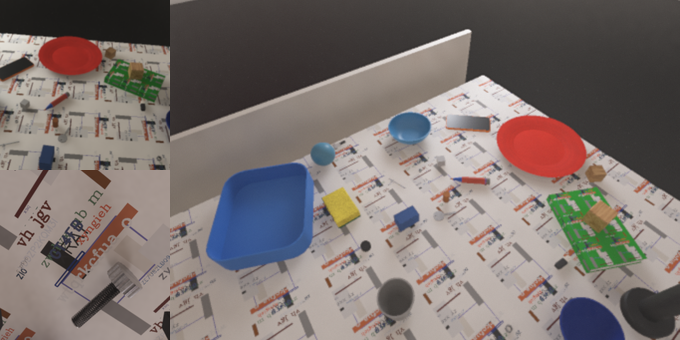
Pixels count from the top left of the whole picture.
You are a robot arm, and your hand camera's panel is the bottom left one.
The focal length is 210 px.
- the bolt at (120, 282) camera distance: 161 mm.
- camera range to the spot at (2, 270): 187 mm.
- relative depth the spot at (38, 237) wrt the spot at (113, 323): -33 mm.
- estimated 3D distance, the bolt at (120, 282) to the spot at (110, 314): 57 mm.
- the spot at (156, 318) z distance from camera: 207 mm.
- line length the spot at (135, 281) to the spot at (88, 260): 43 mm.
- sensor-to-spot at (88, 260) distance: 184 mm.
